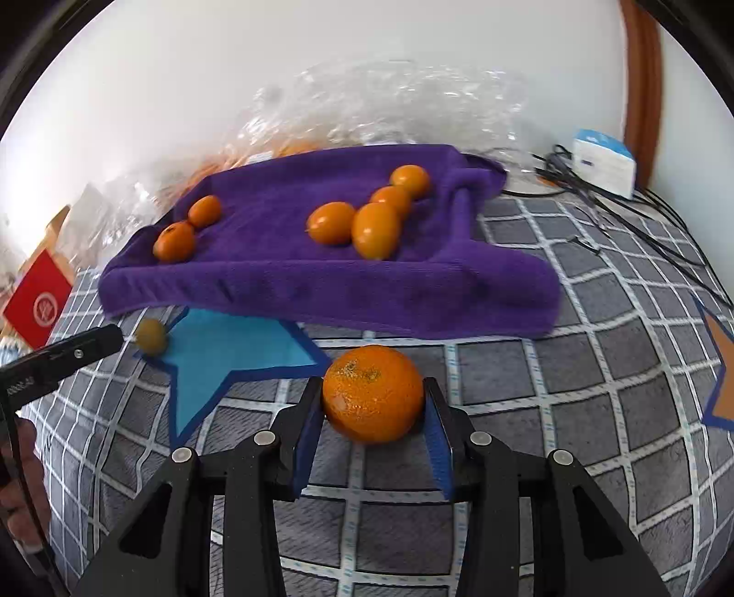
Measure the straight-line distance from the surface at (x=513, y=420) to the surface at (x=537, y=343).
4.6 cm
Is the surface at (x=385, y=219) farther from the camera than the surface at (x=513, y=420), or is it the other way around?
The surface at (x=385, y=219)
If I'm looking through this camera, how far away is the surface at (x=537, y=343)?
13.0 cm
